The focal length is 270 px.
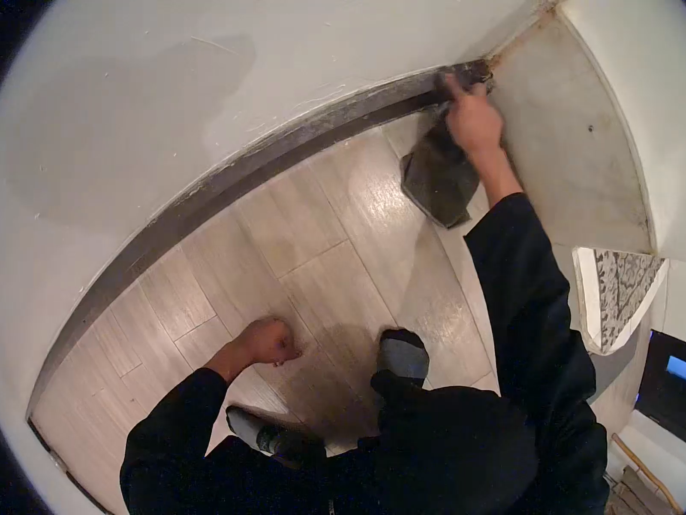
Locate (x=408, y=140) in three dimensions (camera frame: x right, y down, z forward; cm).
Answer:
(11.9, -22.0, 45.2)

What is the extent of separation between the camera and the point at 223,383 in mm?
321

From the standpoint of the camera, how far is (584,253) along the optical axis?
0.395 meters

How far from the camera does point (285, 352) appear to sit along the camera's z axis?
47.6cm

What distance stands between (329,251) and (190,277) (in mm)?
283

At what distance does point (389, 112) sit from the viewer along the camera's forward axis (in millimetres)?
442

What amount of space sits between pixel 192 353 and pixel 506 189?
65.1 centimetres

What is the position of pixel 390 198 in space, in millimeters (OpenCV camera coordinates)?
(85, -107, 466)

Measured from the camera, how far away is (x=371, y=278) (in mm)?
483

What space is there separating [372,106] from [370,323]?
38.6 centimetres

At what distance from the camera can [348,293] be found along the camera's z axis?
1.587 ft

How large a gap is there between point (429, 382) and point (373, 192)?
1.355 ft

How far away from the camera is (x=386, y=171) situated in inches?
18.12

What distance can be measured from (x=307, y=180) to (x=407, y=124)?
218mm

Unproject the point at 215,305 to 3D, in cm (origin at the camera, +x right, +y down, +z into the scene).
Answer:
(-25.2, 9.4, 47.3)

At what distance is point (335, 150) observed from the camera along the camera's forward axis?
0.446 meters

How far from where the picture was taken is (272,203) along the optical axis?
454mm

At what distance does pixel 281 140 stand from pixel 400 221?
25.2cm
